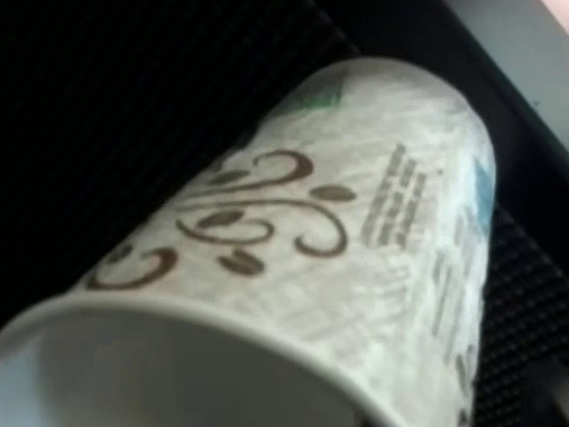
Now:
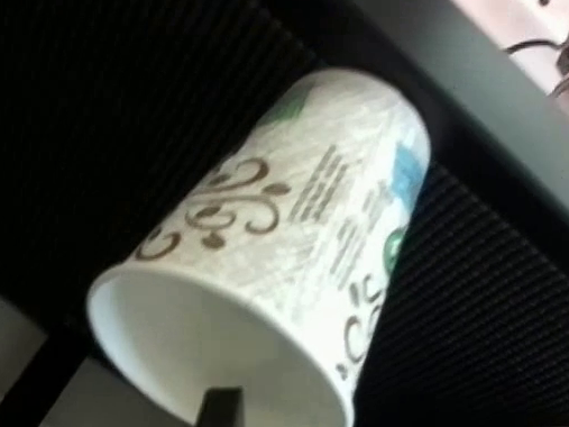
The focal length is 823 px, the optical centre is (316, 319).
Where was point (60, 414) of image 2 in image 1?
out of view
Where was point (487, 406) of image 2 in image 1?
out of view
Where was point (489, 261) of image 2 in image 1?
[545, 342]
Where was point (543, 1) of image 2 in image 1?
hidden
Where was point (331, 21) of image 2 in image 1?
out of view
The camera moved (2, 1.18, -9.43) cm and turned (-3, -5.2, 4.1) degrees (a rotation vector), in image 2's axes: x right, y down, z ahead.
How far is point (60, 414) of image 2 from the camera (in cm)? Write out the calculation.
Match in image 1: out of view, so can't triangulate
Depth ≈ 52.3 cm
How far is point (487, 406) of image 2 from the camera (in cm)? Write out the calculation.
Match in image 1: out of view, so can't triangulate
Depth ≈ 40.8 cm
